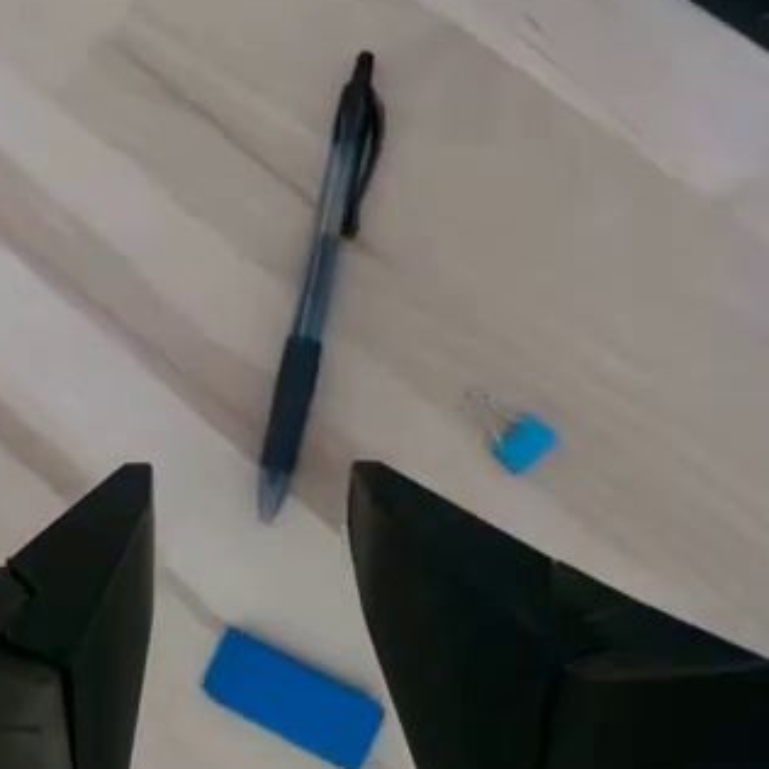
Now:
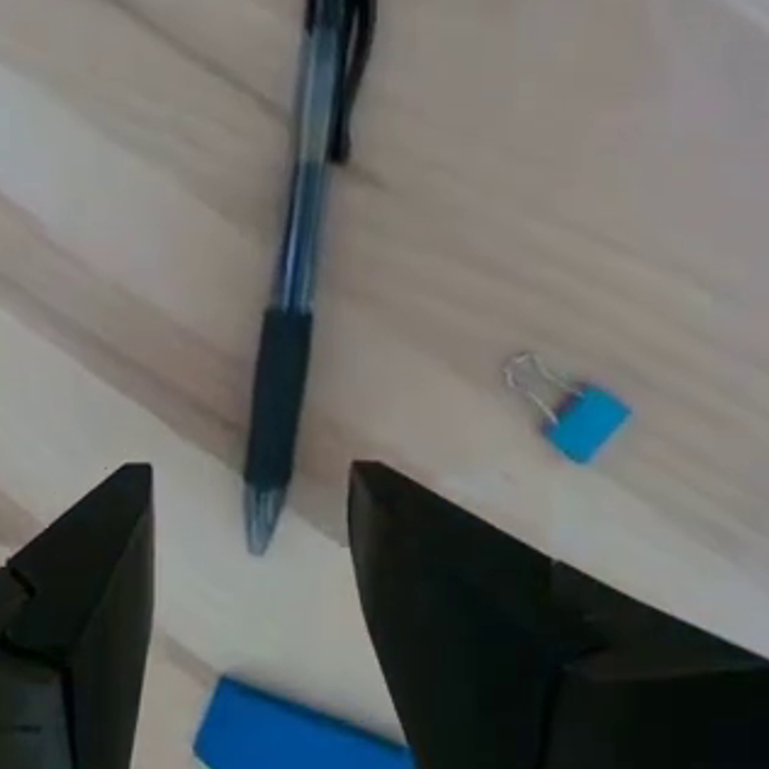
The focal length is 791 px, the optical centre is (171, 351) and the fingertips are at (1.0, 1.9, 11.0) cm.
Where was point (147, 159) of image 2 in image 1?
[208, 222]
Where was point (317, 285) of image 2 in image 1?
[327, 323]
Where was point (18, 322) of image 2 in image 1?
[99, 332]
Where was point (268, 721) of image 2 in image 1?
[270, 668]
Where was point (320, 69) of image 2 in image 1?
[340, 170]
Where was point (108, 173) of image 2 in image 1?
[178, 230]
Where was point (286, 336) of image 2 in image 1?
[301, 359]
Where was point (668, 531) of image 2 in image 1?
[584, 535]
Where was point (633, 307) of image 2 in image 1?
[563, 362]
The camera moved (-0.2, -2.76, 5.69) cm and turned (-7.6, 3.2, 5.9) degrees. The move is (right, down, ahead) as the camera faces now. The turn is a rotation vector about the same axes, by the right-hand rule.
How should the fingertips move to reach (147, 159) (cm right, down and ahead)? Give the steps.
Match in image 1: (208, 222)
Lens distortion: small
Without the rotation = (208, 222) rotated by (7.6, -3.2, -5.9) degrees = (145, 111)
Disparity in y = 111 - 159 = -48 px
Pixels from centre = 111 - 351 = -240 px
Depth = (focal length * move down - pixels from centre * move ahead) / disparity = (791 * (-2.76) - (-240) * 5.69) / (-48) = (-2183.16 - (-1365.6)) / (-48) = -817.56 / (-48) = 17.0 cm
Right of the camera = (x - centre x) * depth / focal length = (147 - 171) * 17.0 / 791 = -0.5 cm
Down from the camera = (y - centre y) * depth / focal length = (159 - 351) * 17.0 / 791 = -4.1 cm
Offset = (right, down, depth) - fingertips = (-0.5, -4.1, 17.0) - (1.0, 1.9, 11.0) = (-1.5, -6.0, 6.0) cm
Would closing now pinch that exact spot? no
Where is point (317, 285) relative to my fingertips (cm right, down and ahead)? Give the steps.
Match in image 1: (327, 323)
Lens distortion: small
Without the rotation = (327, 323) rotated by (7.6, -3.2, -5.9) degrees = (274, 204)
Disparity in y = 204 - 285 = -81 px
Pixels from centre = 204 - 351 = -147 px
Depth = (focal length * move down - pixels from centre * move ahead) / disparity = (791 * (-2.76) - (-147) * 5.69) / (-81) = (-2183.16 - (-836.43)) / (-81) = -1346.73 / (-81) = 16.6 cm
Right of the camera = (x - centre x) * depth / focal length = (317 - 171) * 16.6 / 791 = 3.1 cm
Down from the camera = (y - centre y) * depth / focal length = (285 - 351) * 16.6 / 791 = -1.4 cm
Offset = (right, down, depth) - fingertips = (3.1, -1.4, 16.6) - (1.0, 1.9, 11.0) = (2.1, -3.3, 5.6) cm
Would closing now pinch that exact spot? no
